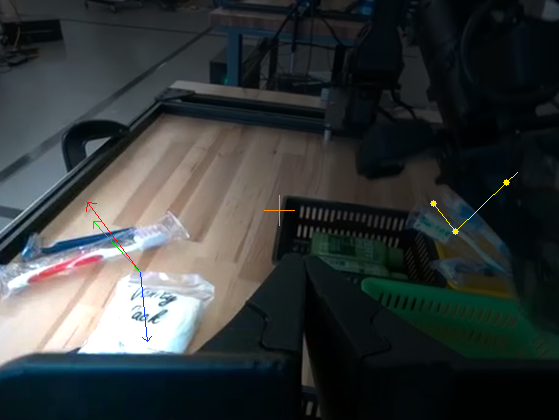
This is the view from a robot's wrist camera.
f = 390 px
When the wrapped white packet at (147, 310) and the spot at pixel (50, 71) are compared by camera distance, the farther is the spot at pixel (50, 71).
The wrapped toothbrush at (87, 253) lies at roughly 40.8 cm from the camera.
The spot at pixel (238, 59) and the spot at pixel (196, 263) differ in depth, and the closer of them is the spot at pixel (196, 263).
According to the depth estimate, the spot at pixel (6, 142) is 234.4 cm from the camera.
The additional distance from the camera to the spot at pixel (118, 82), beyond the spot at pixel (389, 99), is 254.4 cm.
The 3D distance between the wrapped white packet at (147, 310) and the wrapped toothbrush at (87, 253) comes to 12.4 cm.
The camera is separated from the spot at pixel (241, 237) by 46.3 cm.
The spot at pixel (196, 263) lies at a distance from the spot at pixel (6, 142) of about 254.1 cm.
